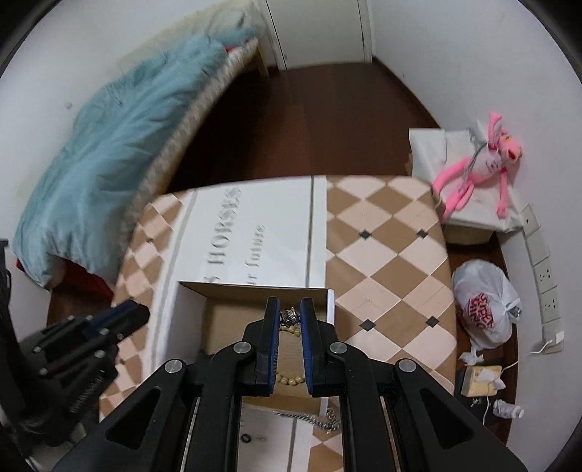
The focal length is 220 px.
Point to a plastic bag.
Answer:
(483, 308)

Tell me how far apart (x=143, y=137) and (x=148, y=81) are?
3.882 feet

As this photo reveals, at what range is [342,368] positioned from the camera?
0.069 metres

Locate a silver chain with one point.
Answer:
(309, 417)

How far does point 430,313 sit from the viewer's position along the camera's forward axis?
0.226 meters

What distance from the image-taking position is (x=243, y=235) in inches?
13.14

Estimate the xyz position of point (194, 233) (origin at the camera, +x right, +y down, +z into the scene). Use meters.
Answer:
(-0.161, -0.023, 0.358)

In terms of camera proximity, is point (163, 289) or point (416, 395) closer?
point (416, 395)

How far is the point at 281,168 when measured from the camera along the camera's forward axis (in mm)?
1029

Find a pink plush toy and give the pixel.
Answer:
(483, 163)

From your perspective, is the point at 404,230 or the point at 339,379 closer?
the point at 339,379

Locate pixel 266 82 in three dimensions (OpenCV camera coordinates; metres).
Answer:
(-0.207, -1.478, 1.610)

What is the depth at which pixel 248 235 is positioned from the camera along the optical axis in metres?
0.332

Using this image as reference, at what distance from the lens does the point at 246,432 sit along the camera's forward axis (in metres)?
0.205

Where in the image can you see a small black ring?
[247,439]

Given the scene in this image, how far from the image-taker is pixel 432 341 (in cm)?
21.0

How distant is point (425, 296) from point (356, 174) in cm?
79.7

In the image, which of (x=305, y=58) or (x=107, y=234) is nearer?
(x=107, y=234)

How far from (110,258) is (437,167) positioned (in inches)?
38.05

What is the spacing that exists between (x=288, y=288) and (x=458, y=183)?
696 millimetres

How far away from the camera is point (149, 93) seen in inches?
22.32
